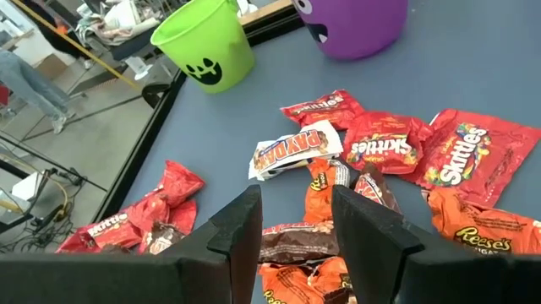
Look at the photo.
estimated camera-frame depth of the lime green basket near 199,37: 39 centimeters.
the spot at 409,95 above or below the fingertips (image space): Above.
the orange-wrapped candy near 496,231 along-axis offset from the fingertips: 4 centimeters.
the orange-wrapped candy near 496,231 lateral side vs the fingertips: Right.
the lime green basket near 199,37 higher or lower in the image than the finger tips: Higher.
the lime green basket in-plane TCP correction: Left by 11 centimeters; up by 8 centimeters.
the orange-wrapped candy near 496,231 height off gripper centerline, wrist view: Down by 5 centimeters.
